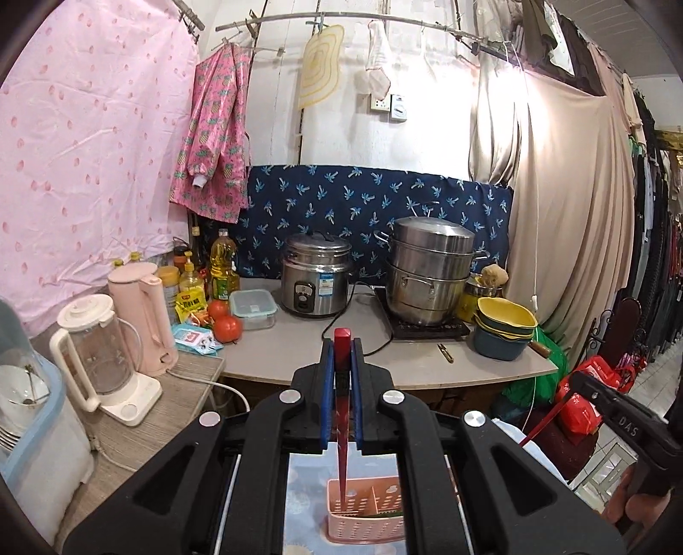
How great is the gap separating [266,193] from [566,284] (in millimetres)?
1467

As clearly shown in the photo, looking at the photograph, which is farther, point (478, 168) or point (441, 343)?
point (478, 168)

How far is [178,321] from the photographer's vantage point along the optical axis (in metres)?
0.710

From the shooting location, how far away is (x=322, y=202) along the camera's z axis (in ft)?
3.388

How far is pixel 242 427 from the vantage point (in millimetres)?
66

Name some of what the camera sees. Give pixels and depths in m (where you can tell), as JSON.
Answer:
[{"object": "steel steamer pot", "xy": [431, 255], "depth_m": 0.729}, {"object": "beige curtain", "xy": [567, 179]}]

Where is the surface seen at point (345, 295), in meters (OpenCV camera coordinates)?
(0.014, 0.067, 0.941)

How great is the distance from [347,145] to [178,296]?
0.905 m

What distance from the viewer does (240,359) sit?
64.4cm

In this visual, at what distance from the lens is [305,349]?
28.64 inches

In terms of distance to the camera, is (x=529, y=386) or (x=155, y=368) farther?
(x=529, y=386)

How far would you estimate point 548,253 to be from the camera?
908 mm

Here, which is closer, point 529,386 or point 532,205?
point 529,386

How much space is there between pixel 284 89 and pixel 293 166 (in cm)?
41.4

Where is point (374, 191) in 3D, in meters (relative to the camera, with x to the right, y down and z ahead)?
(0.130, -0.344, 1.018)

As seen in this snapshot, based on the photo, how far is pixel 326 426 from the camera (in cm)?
6.6

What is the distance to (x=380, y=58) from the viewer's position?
0.724 m

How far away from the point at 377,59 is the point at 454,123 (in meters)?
0.507
